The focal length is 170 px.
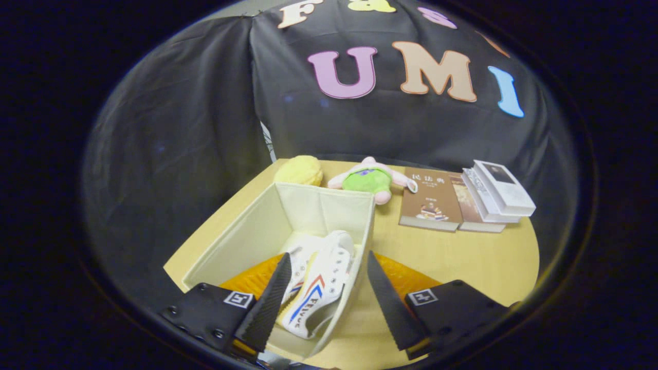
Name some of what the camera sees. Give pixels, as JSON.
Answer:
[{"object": "white canvas shoes", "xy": [318, 288]}]

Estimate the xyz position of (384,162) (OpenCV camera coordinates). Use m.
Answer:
(0.265, -0.173, 0.839)

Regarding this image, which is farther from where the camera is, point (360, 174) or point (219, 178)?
point (219, 178)

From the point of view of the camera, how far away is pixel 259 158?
943 millimetres

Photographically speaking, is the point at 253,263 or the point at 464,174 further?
the point at 464,174

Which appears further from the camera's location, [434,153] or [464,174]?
[434,153]

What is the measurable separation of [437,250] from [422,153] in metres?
0.586

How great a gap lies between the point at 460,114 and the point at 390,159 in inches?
18.03

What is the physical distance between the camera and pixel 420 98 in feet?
1.827

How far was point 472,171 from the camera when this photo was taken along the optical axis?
1.532 feet

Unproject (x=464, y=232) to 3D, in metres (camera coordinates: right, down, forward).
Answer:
(0.357, 0.126, 0.344)

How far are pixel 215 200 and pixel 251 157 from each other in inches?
14.00

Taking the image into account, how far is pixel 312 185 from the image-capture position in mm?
520

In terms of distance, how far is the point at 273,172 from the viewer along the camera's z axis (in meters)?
0.743

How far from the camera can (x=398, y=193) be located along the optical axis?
507 millimetres

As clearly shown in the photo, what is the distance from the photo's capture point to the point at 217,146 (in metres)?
0.637

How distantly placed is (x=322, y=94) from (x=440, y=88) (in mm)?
566

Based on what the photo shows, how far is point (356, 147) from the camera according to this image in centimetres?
84.0
